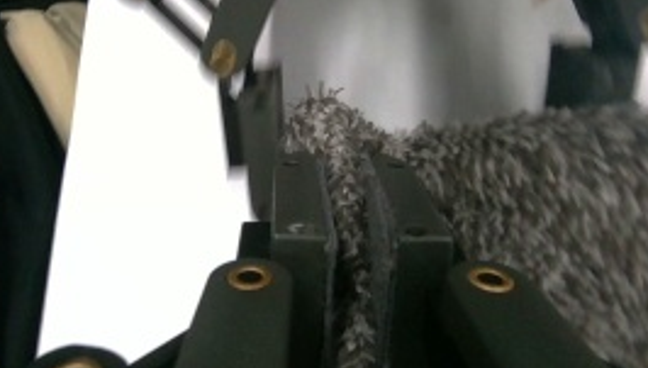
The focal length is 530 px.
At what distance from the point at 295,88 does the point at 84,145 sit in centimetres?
6.5

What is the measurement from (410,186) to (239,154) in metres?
0.046

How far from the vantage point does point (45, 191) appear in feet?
0.782

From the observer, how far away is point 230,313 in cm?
6.1

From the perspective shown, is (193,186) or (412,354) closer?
(412,354)

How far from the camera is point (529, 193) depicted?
83mm

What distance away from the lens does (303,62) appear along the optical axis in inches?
6.24

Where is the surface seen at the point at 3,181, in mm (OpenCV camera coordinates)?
(-145, -1, 229)

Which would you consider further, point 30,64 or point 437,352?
point 30,64

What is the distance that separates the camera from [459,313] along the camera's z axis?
64 millimetres

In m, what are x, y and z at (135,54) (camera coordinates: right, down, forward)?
(-0.059, -0.040, 0.159)

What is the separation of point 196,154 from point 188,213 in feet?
0.056

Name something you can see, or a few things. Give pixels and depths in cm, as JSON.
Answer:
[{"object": "grey fuzzy cloth", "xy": [610, 201], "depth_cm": 8.0}]

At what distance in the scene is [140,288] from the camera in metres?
0.141

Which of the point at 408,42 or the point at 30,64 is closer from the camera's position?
the point at 408,42

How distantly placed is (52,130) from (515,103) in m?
0.217

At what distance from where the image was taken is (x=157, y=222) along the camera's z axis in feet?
0.477

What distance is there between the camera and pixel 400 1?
0.537 feet
